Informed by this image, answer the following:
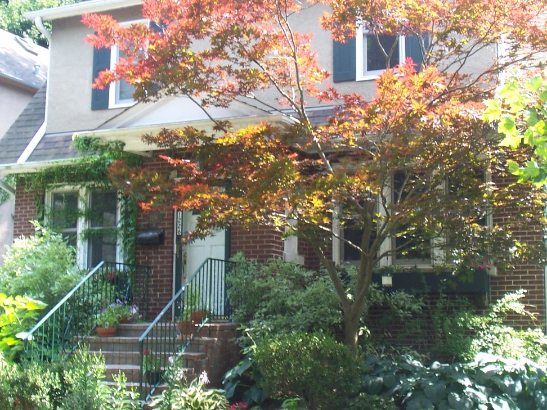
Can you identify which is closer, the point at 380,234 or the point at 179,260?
the point at 380,234

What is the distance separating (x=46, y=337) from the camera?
985 cm

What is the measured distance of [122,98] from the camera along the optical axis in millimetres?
13381

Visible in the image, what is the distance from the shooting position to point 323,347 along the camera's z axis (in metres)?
7.99

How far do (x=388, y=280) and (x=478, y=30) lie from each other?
3744mm

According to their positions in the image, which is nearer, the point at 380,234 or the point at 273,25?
the point at 380,234

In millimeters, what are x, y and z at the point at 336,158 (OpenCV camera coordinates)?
(830, -609, 9851)

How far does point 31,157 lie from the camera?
13311mm

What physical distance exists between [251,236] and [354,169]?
3.59m

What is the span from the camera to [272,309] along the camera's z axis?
32.0 feet

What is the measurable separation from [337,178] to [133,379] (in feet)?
11.8

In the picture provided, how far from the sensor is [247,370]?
30.3 ft

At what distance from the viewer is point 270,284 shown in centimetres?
992

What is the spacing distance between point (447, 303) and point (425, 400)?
2783mm

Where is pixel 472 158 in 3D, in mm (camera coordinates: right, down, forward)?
(2106, -488, 7801)

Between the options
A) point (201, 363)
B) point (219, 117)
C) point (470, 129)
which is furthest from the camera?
point (219, 117)

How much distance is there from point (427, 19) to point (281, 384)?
4.29m

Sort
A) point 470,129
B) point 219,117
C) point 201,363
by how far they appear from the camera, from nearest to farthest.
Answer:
point 470,129
point 201,363
point 219,117

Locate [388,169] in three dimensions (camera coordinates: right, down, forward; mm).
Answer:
(1204, -377, 7768)

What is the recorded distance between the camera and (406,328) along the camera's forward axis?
10.3 m

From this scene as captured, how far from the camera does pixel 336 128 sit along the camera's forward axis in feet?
26.1

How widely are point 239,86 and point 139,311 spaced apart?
4.70m
